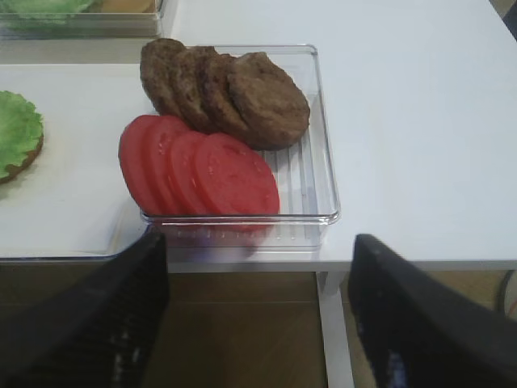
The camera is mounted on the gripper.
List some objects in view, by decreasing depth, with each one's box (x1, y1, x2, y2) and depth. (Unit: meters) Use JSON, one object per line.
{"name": "clear plastic tray", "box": [0, 0, 178, 40], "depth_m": 0.410}
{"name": "green lettuce leaf", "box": [0, 91, 43, 179], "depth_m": 0.341}
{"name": "brown burger patty", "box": [228, 53, 310, 149], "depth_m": 0.330}
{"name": "brown burger patty", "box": [0, 134, 44, 184], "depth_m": 0.321}
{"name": "white cutting board", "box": [0, 65, 153, 258], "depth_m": 0.320}
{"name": "clear plastic tray", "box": [0, 45, 340, 261], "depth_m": 0.320}
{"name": "brown burger patty", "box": [140, 38, 186, 118], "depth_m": 0.312}
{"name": "brown burger patty", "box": [170, 46, 219, 133], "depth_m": 0.310}
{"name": "brown burger patty", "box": [199, 54, 271, 150], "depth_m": 0.308}
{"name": "red tomato slice", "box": [194, 133, 280, 215], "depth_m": 0.294}
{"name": "red tomato slice", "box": [169, 131, 211, 215], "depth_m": 0.277}
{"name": "red tomato slice", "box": [143, 116, 190, 215], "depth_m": 0.276}
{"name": "red tomato slice", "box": [119, 115, 163, 215], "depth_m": 0.256}

